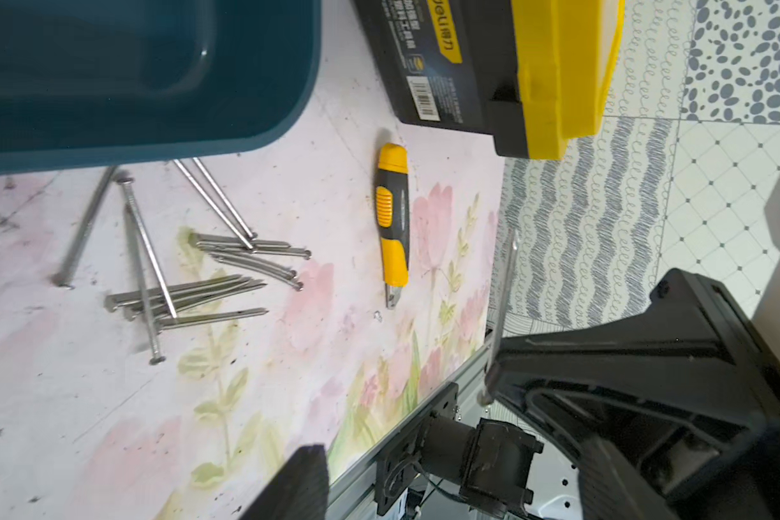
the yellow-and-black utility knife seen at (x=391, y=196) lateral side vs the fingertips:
left
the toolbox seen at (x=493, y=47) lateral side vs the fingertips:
right
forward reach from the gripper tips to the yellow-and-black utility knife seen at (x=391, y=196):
28.6 cm
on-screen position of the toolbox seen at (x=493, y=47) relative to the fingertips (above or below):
above
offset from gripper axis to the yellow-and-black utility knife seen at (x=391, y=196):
5.4 cm left and 6.1 cm down
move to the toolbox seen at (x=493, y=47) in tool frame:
2.8 cm right, 5.7 cm up and 25.3 cm forward
